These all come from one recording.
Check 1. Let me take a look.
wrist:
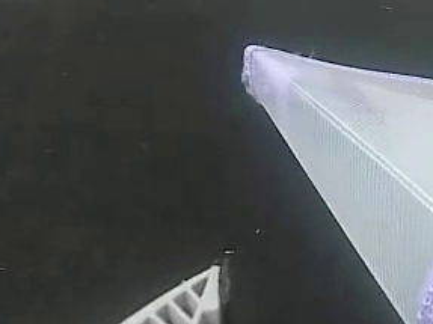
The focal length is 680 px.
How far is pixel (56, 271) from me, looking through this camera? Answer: I'd say 11.0 in.
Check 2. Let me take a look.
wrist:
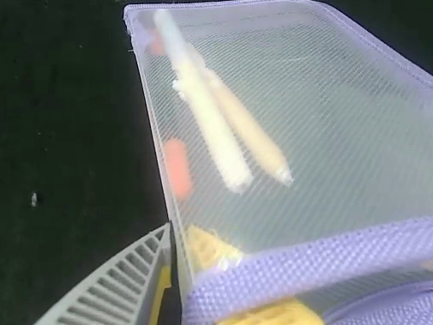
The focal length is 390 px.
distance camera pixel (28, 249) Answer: 9.4 in, roughly.
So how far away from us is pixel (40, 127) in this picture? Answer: The camera is 9.6 in from pixel (40, 127).
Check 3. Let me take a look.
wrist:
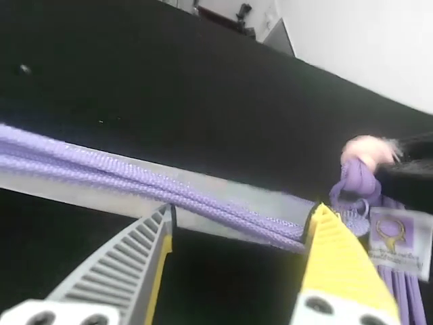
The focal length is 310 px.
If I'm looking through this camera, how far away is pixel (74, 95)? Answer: That's 12.0 in.
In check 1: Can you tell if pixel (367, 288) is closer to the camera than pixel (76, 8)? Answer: Yep
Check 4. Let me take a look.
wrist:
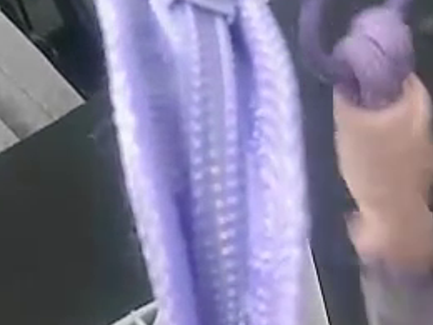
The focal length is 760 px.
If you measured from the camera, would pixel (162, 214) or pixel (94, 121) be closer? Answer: Closer: pixel (162, 214)
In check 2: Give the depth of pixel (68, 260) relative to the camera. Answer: About 9.4 in.
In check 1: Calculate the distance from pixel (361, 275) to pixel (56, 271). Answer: That's roughly 4.7 in.
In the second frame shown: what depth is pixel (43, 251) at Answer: Roughly 9.4 in from the viewpoint.
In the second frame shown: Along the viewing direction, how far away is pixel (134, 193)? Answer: The depth is 9.7 in.
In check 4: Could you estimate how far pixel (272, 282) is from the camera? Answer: Maybe 3.7 in.
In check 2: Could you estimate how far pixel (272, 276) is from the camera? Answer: It's 3.2 in away.
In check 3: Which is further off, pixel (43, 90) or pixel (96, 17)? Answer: Pixel (96, 17) sits farther back.
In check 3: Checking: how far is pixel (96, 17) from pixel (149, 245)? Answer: ~14.3 in
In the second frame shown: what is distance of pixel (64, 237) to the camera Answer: It's roughly 9.5 in from the lens.
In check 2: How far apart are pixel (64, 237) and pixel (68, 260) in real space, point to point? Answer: About 0.6 in, straight-line.
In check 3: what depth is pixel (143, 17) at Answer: Around 16.5 in.
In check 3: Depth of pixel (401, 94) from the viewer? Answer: Depth: 32.1 in.
